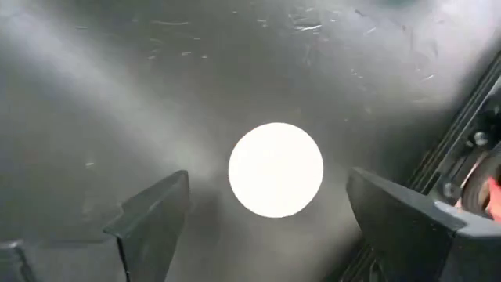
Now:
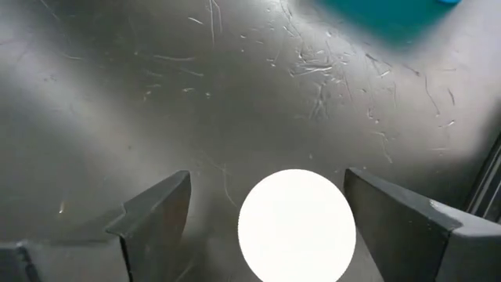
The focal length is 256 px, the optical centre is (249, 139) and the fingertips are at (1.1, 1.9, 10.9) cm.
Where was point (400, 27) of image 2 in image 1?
out of view
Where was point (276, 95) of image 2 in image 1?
[268, 56]
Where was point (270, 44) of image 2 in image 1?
[261, 4]
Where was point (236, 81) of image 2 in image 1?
[231, 43]
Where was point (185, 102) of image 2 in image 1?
[186, 66]
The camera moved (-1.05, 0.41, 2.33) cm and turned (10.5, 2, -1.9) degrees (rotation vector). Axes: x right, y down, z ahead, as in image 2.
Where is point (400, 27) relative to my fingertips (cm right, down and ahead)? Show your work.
Match in image 1: out of view, so can't triangulate
Estimated depth ≈ 20.0 cm
Right of the camera ≈ 12.0 cm
Down from the camera ≈ -8.9 cm
Offset = (right, down, depth) - fingertips = (12.0, -8.9, 20.0) - (1.1, 1.9, 10.9) = (10.9, -10.8, 9.1) cm
Would the fingertips close on that exact spot? no
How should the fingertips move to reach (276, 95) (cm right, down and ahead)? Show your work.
Match in image 1: (268, 56)
Lens distortion: small
Without the rotation = (268, 56) rotated by (-10.5, -2, 1.9) degrees = (260, 106)
Shift in x = 260 - 276 = -16 px
Pixels from centre = 260 - 249 = 11 px
Depth = (focal length * move right - pixels from centre * move ahead) / shift = (256 * (-1.05) - 11 * 2.33) / (-16) = (-268.8 - 25.63) / (-16) = -294.43 / (-16) = 18.4 cm
Right of the camera = (x - centre x) * depth / focal length = (276 - 249) * 18.4 / 256 = 1.9 cm
Down from the camera = (y - centre y) * depth / focal length = (95 - 139) * 18.4 / 256 = -3.2 cm
Offset = (right, down, depth) - fingertips = (1.9, -3.2, 18.4) - (1.1, 1.9, 10.9) = (0.8, -5.1, 7.5) cm
Would the fingertips close on that exact spot? no
